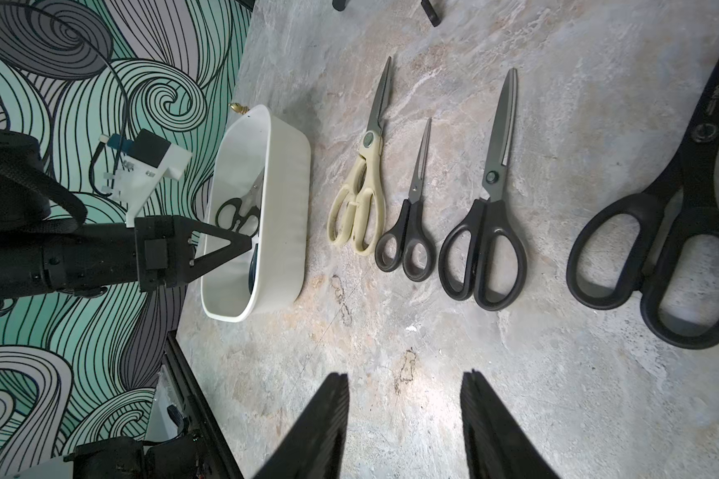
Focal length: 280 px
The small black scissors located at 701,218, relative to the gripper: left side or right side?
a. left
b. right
b. right
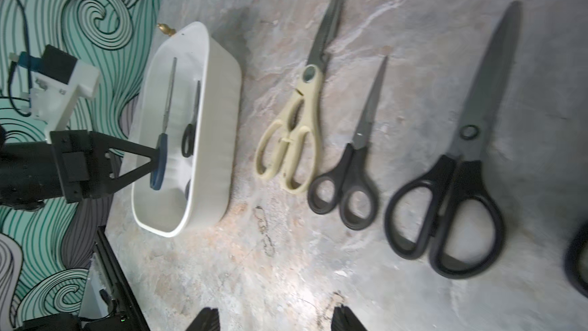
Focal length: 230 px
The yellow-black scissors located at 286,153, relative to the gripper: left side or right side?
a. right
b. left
a. right
